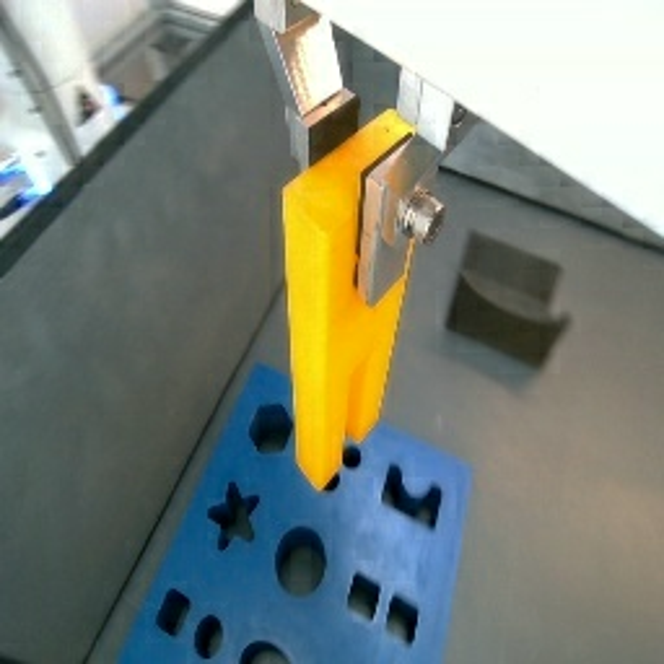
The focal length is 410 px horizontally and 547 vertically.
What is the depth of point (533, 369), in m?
0.483
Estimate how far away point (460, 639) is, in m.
0.357
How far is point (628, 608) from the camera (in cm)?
36.8
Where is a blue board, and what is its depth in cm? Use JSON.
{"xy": [260, 566], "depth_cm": 33.9}
